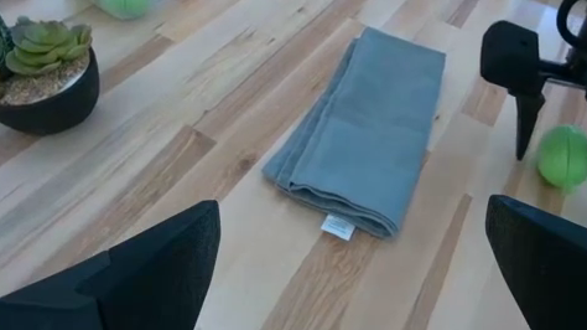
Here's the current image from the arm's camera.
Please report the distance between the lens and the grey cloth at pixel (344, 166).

357 millimeters

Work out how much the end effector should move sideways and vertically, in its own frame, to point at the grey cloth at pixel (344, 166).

16 millimeters to the right, 84 millimeters down

